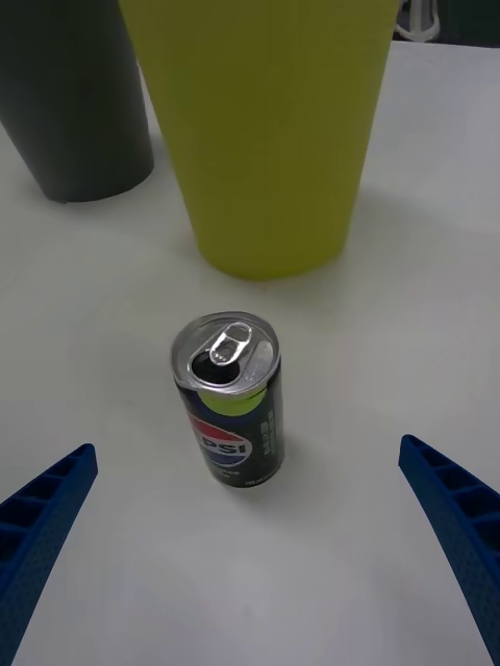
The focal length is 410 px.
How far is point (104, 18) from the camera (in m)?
0.40
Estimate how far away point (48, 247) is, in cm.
44.9
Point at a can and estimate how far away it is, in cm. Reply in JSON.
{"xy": [228, 401], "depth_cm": 18.1}
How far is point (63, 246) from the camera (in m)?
0.45
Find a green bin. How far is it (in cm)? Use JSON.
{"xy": [271, 135], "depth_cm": 26.9}
